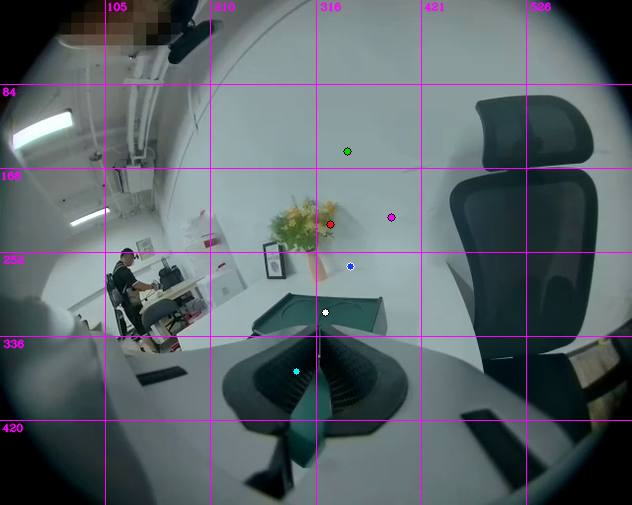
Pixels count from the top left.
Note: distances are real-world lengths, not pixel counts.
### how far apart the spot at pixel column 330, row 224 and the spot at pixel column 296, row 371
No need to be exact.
54 centimeters

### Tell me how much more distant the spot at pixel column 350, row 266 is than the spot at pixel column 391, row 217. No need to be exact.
15 centimeters

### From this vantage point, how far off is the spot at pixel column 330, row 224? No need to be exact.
58 centimeters

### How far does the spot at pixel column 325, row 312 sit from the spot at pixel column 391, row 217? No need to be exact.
37 centimeters

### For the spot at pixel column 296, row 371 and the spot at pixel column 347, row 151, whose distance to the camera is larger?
The spot at pixel column 347, row 151

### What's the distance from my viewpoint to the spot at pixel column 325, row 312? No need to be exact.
28 centimeters

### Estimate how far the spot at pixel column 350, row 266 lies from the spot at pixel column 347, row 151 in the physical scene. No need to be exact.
43 centimeters

